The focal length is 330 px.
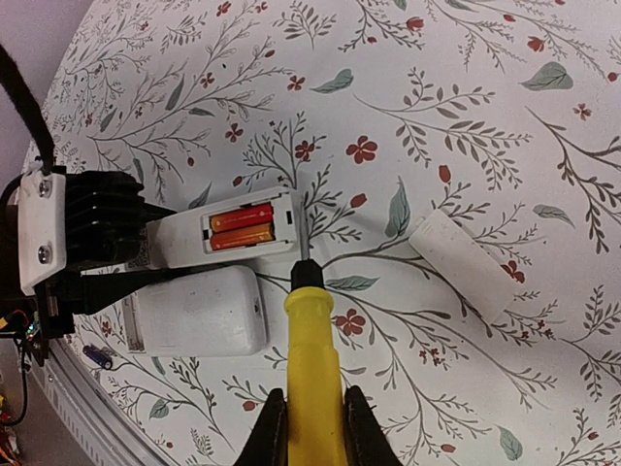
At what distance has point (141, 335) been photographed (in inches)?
8.79

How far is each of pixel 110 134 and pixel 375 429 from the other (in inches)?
13.59

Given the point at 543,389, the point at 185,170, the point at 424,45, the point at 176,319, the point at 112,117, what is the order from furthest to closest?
the point at 112,117 > the point at 185,170 > the point at 176,319 > the point at 424,45 > the point at 543,389

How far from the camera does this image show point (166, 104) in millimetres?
254

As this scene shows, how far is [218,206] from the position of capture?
193 mm

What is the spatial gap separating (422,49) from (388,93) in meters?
0.038

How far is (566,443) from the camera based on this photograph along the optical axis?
0.386 feet

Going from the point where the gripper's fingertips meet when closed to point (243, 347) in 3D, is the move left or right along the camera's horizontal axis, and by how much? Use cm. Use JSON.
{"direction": "left", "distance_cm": 4.1}

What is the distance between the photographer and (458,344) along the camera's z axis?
0.496ft

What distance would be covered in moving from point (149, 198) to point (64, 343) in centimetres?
22.6

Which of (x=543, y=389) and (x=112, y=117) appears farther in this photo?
(x=112, y=117)

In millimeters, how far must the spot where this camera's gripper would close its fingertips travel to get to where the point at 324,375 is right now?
11

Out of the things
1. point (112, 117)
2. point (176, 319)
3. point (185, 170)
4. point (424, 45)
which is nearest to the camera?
point (424, 45)

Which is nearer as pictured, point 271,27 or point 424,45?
point 424,45

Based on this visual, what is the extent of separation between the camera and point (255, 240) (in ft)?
0.592

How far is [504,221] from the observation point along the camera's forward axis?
0.148 metres

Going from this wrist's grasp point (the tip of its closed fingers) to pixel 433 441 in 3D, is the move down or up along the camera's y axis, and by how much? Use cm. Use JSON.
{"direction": "down", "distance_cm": 6.2}

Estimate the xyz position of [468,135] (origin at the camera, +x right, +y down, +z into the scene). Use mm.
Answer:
(83, -51, 159)

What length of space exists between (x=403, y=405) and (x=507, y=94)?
0.590 feet

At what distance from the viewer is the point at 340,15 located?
7.74 inches

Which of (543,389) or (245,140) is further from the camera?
(245,140)

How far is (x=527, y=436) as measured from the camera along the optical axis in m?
0.128

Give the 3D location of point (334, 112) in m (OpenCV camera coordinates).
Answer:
(0.013, -0.072, 0.191)

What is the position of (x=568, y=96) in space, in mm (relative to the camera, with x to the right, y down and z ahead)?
(143, -75, 136)

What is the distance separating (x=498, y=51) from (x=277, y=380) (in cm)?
23.7

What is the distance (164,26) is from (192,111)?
5.44 inches

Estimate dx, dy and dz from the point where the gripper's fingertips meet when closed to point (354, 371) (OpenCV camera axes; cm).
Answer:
(2.2, 2.4, 7.7)
